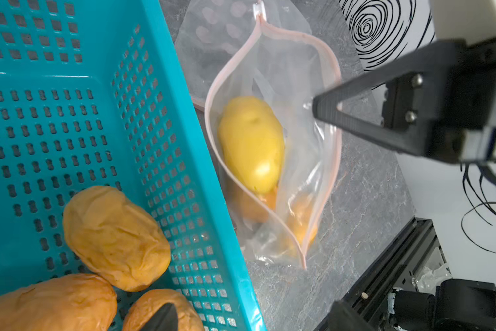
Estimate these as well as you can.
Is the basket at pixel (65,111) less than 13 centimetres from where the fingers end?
No
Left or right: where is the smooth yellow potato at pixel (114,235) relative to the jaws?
Relative to the gripper, the smooth yellow potato at pixel (114,235) is on the left.
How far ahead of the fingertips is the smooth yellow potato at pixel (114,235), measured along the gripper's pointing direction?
Projected onto the approach axis, the distance from the fingertips to the smooth yellow potato at pixel (114,235) comes to 6.8 centimetres.
